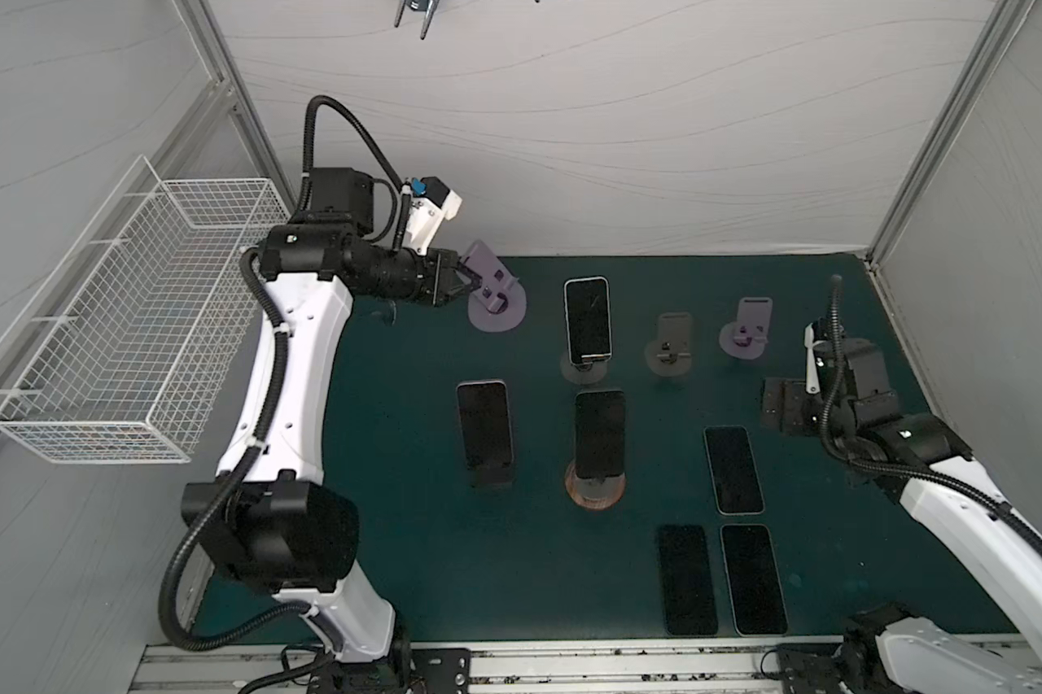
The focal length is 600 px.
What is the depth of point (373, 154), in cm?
70.6
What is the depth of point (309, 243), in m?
0.53
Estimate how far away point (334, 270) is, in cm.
52.2
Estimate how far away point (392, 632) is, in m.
0.67
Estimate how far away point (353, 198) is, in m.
0.61
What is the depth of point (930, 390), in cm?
109.6
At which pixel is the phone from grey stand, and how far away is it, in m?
(750, 562), 0.842 m
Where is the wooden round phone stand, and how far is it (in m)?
(603, 495), 0.908 m
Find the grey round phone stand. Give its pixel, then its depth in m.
(668, 354), 1.041 m
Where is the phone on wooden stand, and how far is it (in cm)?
(600, 412), 82.5 cm
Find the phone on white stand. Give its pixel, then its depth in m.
(586, 299), 0.977 m
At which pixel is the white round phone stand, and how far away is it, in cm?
(588, 371), 106.5 cm
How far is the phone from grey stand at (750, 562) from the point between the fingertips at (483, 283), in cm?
54.2
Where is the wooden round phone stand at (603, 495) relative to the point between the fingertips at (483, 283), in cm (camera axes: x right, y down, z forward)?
16.2, 31.7, 14.5
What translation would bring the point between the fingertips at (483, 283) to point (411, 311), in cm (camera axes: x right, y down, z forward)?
-7.0, 3.5, -7.9
